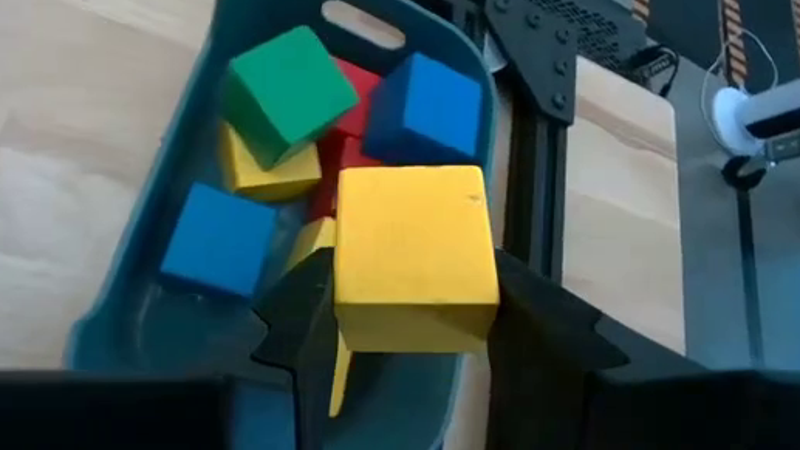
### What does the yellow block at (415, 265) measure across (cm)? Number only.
3

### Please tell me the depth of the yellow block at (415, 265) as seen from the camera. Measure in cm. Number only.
9

